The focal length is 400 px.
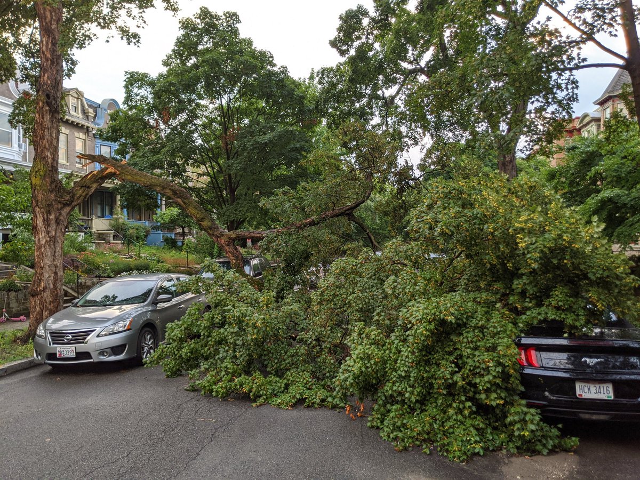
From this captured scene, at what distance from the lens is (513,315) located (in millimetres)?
4309

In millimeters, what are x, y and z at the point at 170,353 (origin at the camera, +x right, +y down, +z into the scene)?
(-2286, 1746, 6176)

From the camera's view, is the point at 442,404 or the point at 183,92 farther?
the point at 183,92

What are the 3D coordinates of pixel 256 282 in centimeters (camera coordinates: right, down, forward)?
(-126, 84, 799)

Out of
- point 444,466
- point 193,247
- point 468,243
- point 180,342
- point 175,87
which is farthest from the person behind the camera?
point 193,247

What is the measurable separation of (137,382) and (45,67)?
24.6 feet

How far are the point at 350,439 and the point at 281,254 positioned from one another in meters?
4.40

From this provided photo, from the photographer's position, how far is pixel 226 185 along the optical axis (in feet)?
65.5

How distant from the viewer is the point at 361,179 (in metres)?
9.36

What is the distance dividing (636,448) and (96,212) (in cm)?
3488

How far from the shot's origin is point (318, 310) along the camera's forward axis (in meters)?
5.91

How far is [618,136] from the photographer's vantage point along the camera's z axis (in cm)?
1217

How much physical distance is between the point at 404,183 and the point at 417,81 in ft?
16.1

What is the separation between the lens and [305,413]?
4875mm

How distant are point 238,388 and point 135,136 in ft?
51.8

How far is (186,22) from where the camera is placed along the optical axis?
1692cm

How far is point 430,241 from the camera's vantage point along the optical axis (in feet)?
17.4

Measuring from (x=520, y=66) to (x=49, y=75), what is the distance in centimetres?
1035

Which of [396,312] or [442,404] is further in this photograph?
[396,312]

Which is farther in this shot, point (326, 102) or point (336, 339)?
point (326, 102)

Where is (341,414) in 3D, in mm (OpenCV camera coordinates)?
(259, 2091, 4820)

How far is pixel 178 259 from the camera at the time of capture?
23.0 metres

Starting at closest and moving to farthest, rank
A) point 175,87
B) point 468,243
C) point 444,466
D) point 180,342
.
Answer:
point 444,466, point 468,243, point 180,342, point 175,87
